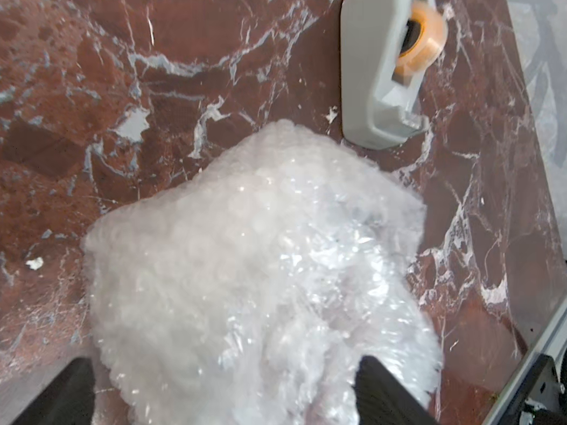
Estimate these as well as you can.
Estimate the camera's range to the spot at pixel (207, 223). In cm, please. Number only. 11.9
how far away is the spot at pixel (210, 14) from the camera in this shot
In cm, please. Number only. 21.1
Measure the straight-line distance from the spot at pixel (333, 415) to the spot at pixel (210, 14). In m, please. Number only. 0.205
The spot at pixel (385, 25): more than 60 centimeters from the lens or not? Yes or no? no
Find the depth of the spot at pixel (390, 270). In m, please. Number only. 0.152
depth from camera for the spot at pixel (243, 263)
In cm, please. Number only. 12.0
